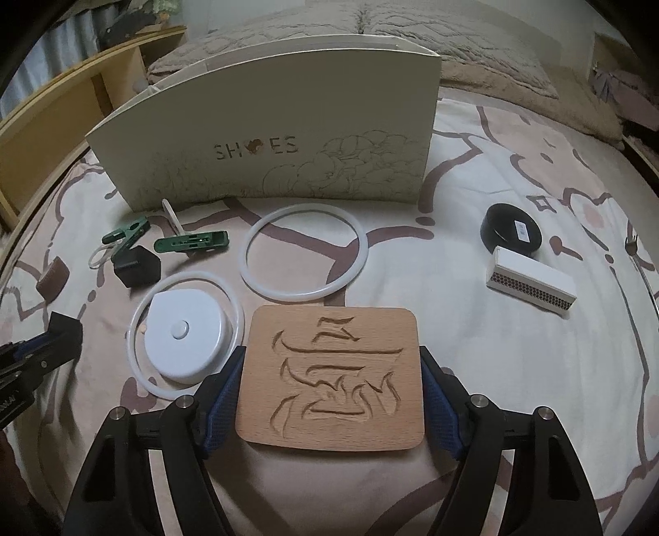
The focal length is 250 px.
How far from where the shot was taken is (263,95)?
0.382 ft

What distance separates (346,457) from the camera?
0.089 m

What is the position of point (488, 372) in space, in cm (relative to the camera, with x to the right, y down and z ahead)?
(7.9, 4.5, 10.5)

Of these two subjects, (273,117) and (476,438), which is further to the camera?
(273,117)

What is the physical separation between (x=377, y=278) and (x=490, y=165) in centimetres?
19.6

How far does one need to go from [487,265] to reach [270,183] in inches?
6.46

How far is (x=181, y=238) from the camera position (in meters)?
0.145

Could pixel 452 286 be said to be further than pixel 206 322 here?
Yes

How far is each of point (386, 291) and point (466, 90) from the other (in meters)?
0.736

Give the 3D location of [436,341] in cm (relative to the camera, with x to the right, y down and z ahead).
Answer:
(5.2, 2.9, 11.7)

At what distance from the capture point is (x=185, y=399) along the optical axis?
2.74 inches

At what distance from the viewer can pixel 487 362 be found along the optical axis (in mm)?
108

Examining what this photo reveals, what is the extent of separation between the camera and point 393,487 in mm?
79

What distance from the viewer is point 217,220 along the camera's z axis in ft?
0.590

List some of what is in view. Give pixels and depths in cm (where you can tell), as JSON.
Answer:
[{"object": "loose white ring", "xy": [305, 252]}, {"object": "wooden carved coaster", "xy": [332, 377], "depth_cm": 9.4}, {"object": "white matchbox", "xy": [531, 287], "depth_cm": 11.8}, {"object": "cream box marked SHOES", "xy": [272, 153], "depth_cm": 15.5}, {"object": "white round tape measure", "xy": [185, 336], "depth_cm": 11.0}, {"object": "black round tin", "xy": [511, 231], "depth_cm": 14.0}]

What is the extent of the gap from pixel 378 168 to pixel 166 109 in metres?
0.158

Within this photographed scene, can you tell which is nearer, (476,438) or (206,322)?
(476,438)

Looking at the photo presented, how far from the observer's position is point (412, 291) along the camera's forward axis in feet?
0.442
